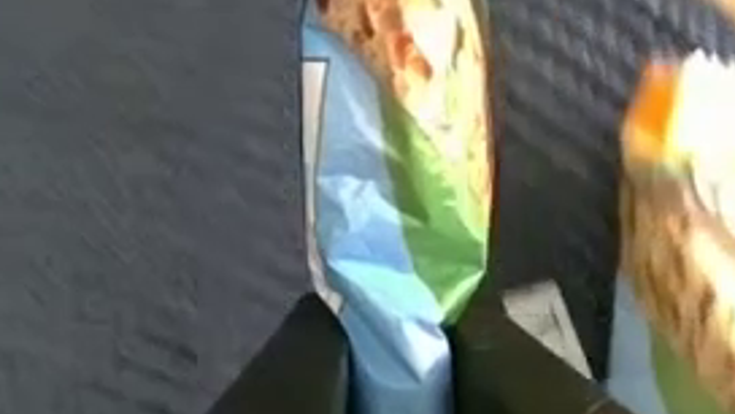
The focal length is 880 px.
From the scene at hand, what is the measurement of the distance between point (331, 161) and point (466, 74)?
0.051ft

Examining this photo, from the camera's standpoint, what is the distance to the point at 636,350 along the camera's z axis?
117mm

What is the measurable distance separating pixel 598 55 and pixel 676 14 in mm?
14

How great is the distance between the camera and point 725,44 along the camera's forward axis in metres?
0.135

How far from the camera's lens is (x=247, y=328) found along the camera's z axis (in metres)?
0.139

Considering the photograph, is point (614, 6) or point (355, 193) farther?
point (614, 6)

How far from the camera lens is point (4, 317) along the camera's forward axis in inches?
5.44

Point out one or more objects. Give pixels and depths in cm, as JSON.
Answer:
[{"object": "granola bar", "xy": [398, 93], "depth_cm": 8.2}]

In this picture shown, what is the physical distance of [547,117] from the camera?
133 millimetres

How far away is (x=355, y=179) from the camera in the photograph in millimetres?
84

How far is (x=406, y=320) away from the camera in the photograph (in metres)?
0.084

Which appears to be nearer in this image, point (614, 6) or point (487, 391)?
point (487, 391)

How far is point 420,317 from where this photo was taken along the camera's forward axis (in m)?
0.085

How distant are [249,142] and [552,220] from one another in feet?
0.158

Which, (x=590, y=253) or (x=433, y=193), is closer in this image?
(x=433, y=193)

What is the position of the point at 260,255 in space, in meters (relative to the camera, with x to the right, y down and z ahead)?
(-0.017, 0.008, 0.139)

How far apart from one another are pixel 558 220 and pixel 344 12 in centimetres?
6.1

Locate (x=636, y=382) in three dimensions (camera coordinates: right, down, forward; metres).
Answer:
(0.034, 0.023, 0.116)
